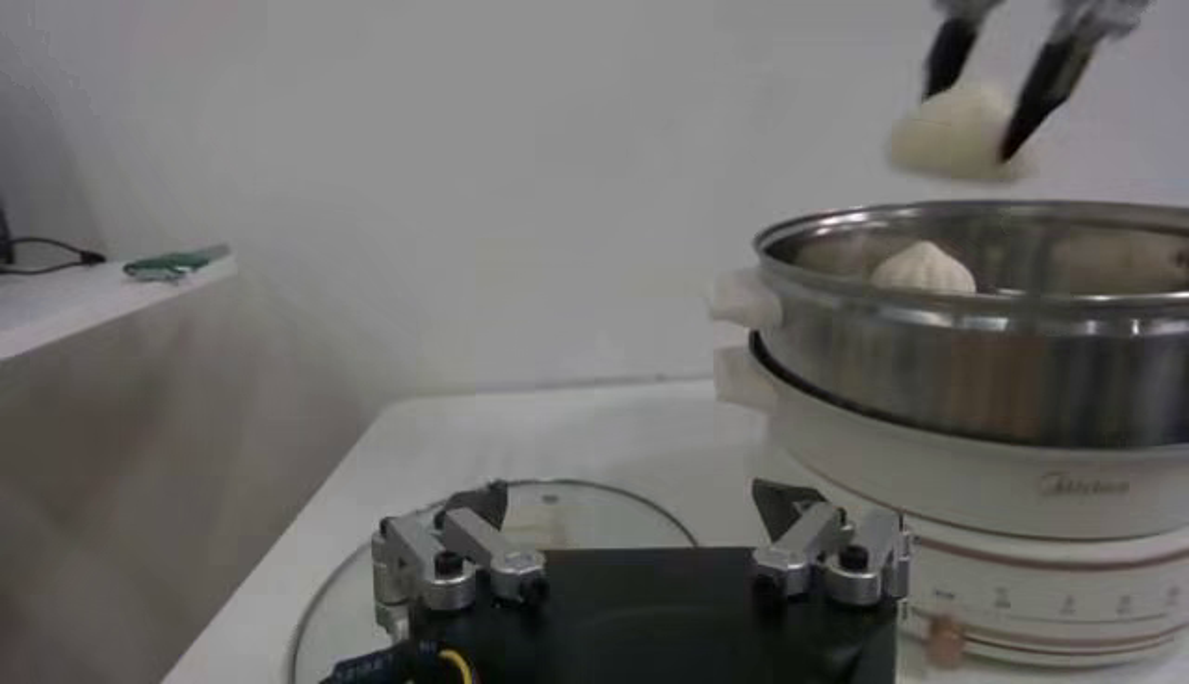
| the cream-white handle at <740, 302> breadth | 45 mm |
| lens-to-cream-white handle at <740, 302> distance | 388 mm |
